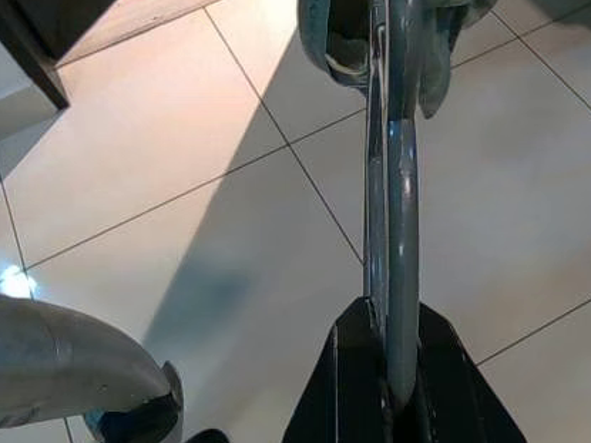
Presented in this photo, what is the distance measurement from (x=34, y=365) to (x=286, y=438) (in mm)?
436

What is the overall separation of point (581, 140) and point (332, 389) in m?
1.039

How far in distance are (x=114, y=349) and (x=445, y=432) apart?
0.512m

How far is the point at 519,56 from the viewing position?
110.1 centimetres

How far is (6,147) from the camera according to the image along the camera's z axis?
1.177 meters

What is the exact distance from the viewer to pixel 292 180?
1041mm

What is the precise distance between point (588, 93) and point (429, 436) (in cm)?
111.6

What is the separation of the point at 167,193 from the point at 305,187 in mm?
250

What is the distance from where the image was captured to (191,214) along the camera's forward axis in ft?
3.400

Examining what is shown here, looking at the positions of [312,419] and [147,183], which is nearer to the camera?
[312,419]

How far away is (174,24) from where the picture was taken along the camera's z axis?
126.8cm

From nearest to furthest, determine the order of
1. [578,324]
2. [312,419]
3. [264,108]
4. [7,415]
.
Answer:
[312,419]
[7,415]
[578,324]
[264,108]

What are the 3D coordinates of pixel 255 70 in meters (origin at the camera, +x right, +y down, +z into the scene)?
(-0.082, -0.302, 1.175)

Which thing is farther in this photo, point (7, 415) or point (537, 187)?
point (537, 187)

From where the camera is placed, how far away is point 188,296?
3.133 feet

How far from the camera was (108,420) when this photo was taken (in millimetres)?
577

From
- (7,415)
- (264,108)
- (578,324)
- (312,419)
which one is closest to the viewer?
(312,419)

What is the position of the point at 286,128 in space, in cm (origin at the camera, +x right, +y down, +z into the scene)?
(-1.9, -17.4, 109.9)

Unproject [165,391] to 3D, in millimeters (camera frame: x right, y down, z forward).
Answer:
(-135, 176, 602)

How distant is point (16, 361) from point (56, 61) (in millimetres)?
951

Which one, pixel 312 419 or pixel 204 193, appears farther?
pixel 204 193

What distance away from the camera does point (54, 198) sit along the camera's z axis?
109.9cm

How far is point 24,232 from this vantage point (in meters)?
1.073
